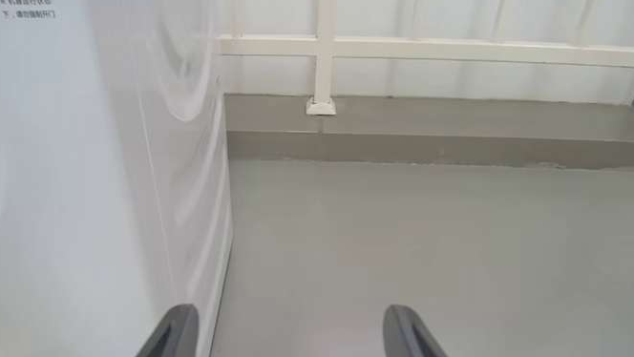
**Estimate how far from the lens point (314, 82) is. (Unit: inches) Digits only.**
48.4

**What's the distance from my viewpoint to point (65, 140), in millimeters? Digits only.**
286

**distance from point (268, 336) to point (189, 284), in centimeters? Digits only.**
20.9

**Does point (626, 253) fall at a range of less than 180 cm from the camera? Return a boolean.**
true

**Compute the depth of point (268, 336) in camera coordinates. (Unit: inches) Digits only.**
25.0

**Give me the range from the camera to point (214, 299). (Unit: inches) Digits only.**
24.5

